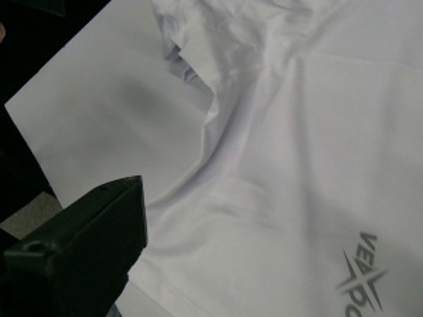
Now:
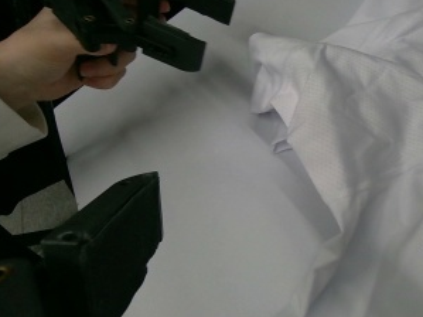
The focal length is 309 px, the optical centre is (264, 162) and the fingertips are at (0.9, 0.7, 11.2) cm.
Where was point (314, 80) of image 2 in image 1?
[192, 12]
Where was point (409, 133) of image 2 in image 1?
[267, 40]
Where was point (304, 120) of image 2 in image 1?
[189, 39]
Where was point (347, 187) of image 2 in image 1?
[218, 72]
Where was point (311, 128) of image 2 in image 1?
[195, 43]
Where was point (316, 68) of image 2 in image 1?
[194, 5]
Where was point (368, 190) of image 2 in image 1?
[238, 75]
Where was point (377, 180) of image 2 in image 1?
[246, 71]
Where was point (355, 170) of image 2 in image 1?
[225, 62]
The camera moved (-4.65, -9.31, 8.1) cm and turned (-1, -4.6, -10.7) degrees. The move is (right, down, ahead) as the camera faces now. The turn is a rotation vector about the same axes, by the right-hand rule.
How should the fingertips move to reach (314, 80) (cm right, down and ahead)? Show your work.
Match in image 1: (192, 12)
Lens distortion: small
With the camera's turn undone = (192, 12) rotated by (1, 4.6, 10.7) degrees = (246, -1)
Parallax in y = -1 - 80 = -81 px
Pixels from centre = -1 - 162 = -163 px
Depth = (focal length × move down - pixels from centre × move ahead) / parallax = (309 × (-9.31) - (-163) × 8.1) / (-81) = (-2876.79 - (-1320.3)) / (-81) = -1556.49 / (-81) = 19.2 cm
Right of the camera = (x - centre x) × depth / focal length = (314 - 264) × 19.2 / 309 = 3.1 cm
Down from the camera = (y - centre y) × depth / focal length = (80 - 162) × 19.2 / 309 = -5.1 cm
Offset = (right, down, depth) - fingertips = (3.1, -5.1, 19.2) - (0.9, 0.7, 11.2) = (2.2, -5.8, 8.0) cm
Between the fingers? no
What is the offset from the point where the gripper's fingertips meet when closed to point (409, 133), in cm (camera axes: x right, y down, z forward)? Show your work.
Match in image 1: (267, 40)
Lens distortion: small
With the camera's turn undone = (267, 40) rotated by (1, 4.6, 10.7) degrees = (315, 38)
Parallax in y = 38 - 133 = -95 px
Pixels from centre = 38 - 162 = -124 px
Depth = (focal length × move down - pixels from centre × move ahead) / parallax = (309 × (-9.31) - (-124) × 8.1) / (-95) = (-2876.79 - (-1004.4)) / (-95) = -1872.39 / (-95) = 19.7 cm
Right of the camera = (x - centre x) × depth / focal length = (409 - 264) × 19.7 / 309 = 9.2 cm
Down from the camera = (y - centre y) × depth / focal length = (133 - 162) × 19.7 / 309 = -1.8 cm
Offset = (right, down, depth) - fingertips = (9.2, -1.8, 19.7) - (0.9, 0.7, 11.2) = (8.3, -2.5, 8.5) cm
Between the fingers? no
